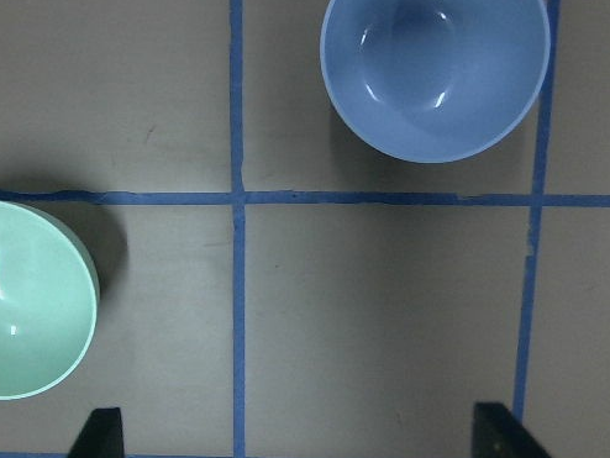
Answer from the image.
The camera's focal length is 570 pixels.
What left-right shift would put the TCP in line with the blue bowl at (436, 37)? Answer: right: 125 millimeters
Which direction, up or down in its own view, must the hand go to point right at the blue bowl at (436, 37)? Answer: up
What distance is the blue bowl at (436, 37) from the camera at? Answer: 428 millimeters
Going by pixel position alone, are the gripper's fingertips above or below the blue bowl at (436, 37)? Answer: below
